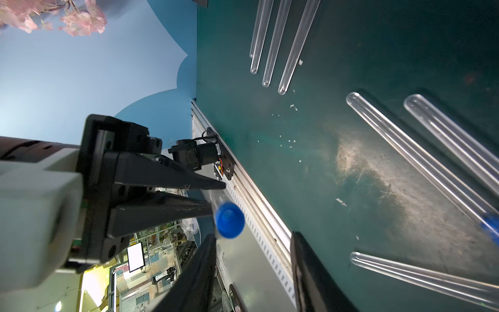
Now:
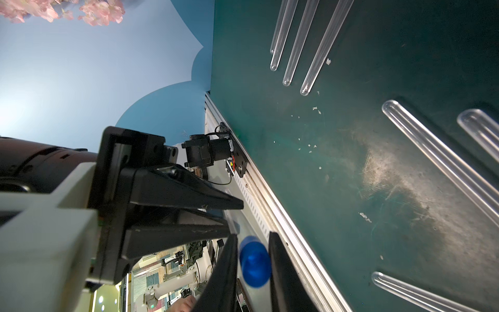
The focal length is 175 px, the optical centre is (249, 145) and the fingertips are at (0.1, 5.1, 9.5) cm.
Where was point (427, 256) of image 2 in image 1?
[393, 229]
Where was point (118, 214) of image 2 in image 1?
[102, 193]
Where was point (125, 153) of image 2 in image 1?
[109, 140]
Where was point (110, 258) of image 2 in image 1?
[96, 236]
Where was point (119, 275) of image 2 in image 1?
[105, 255]
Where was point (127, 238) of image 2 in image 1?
[112, 217]
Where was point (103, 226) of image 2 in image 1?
[88, 208]
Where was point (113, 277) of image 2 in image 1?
[99, 255]
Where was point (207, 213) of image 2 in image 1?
[191, 198]
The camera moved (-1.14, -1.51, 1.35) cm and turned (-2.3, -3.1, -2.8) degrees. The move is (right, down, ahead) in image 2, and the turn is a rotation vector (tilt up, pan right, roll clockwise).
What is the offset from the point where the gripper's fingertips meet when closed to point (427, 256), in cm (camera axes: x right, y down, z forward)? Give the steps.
Same point in image 1: (393, 229)
Lens distortion: small
Corrected for the turn = (393, 229) rotated by (2.3, 3.1, 2.8) degrees = (402, 231)
Parallax in x = 402 − 427 = -25 px
Pixels from centre = 402 − 249 = 153 px
Depth = (focal length × move right − pixels from centre × move ahead) ÷ parallax = (175 × (-1.14) − 153 × 1.35) ÷ (-25) = (-199.5 − 206.55) ÷ (-25) = -406.05 ÷ (-25) = 16.2 cm
Right of the camera ≈ 16.4 cm
Down from the camera ≈ 9.6 cm
Offset = (right, down, depth) − fingertips = (16.4, 9.6, 16.2) − (0.1, 5.1, 9.5) = (16.3, 4.5, 6.7) cm
Would the fingertips close on that exact spot? no
